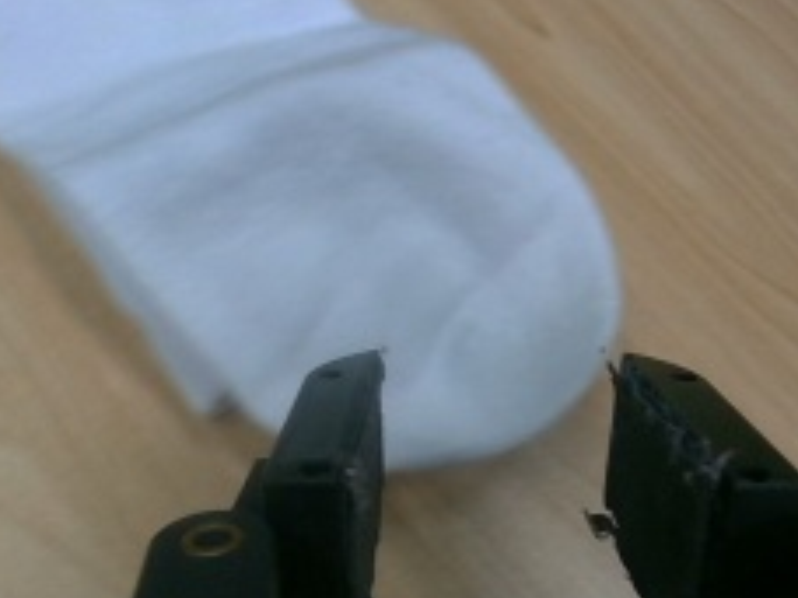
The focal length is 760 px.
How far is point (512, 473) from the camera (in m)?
0.154
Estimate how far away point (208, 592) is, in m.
0.063
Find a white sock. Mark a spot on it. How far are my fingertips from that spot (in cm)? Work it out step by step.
Where the fingertips would meet: pixel (482, 428), depth ≈ 11.2 cm
White sock: pixel (323, 201), depth ≈ 15.0 cm
Ahead = object depth - fingertip depth = 15.0 - 11.2 = 3.8 cm
Right of the fingertips ≈ -2.8 cm
Down from the fingertips ≈ -4.3 cm
Distance = sqrt(ahead^2 + right^2 + down^2) = sqrt(3.8^2 + (-2.8)^2 + (-4.3)^2) = 6.4 cm
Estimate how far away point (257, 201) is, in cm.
14.6
